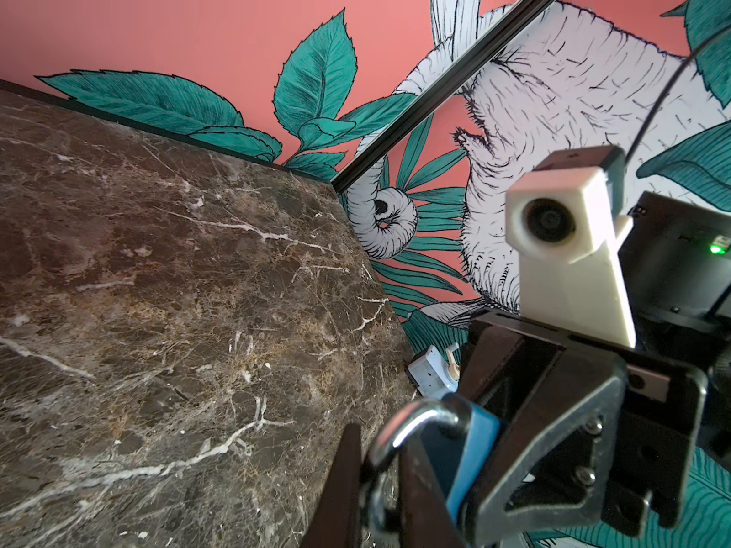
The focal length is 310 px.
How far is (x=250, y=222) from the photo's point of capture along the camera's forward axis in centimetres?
47.5

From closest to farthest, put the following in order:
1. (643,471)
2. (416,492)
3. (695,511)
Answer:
(416,492) → (643,471) → (695,511)

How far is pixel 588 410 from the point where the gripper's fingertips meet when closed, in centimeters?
8.3

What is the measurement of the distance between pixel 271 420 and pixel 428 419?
0.309 m

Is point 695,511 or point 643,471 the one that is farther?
point 695,511

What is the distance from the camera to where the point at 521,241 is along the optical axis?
0.132 m

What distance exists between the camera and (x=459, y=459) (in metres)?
0.097

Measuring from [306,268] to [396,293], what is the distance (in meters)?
0.307

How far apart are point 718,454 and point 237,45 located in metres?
0.588

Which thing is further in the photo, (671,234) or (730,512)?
(730,512)

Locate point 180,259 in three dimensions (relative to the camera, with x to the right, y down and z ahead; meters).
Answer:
(-0.210, -0.016, 0.362)

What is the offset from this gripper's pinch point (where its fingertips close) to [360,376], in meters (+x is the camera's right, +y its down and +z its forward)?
(-0.011, 0.105, 0.404)

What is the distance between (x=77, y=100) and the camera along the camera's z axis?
38.0 centimetres

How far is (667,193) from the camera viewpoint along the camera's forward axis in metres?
0.493

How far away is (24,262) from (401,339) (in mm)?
542

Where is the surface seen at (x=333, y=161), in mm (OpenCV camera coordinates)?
(-77, -256, 746)

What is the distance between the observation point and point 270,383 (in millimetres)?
374

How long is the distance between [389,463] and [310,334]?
0.390 m

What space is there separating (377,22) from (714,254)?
1.701ft

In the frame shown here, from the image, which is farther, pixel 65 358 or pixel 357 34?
pixel 357 34

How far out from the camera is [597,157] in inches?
4.73

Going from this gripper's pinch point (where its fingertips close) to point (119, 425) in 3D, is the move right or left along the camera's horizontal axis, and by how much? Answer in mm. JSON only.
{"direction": "left", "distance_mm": 197}

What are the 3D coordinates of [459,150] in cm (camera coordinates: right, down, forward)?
(20.9, -25.8, 66.8)

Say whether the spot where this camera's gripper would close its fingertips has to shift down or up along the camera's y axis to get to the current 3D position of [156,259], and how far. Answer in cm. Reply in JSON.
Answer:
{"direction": "up", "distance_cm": 6.3}

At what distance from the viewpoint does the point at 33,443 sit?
0.220 meters

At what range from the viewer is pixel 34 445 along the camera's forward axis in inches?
8.64

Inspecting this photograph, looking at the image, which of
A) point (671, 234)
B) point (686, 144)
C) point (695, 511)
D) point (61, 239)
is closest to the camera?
point (671, 234)
